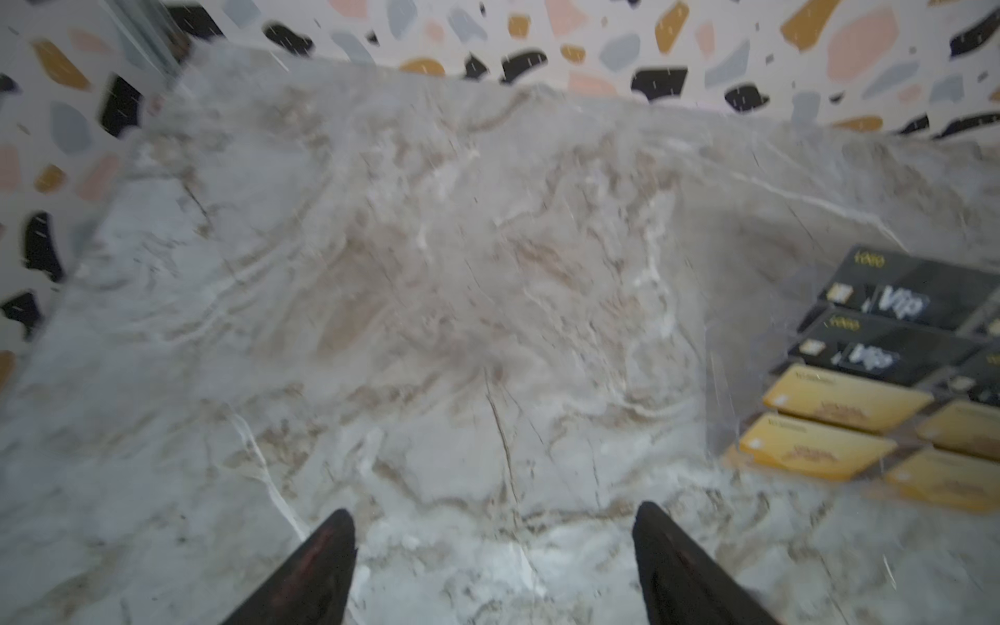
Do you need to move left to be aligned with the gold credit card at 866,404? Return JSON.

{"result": false}

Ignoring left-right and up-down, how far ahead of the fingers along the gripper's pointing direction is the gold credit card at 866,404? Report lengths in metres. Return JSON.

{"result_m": 0.11}

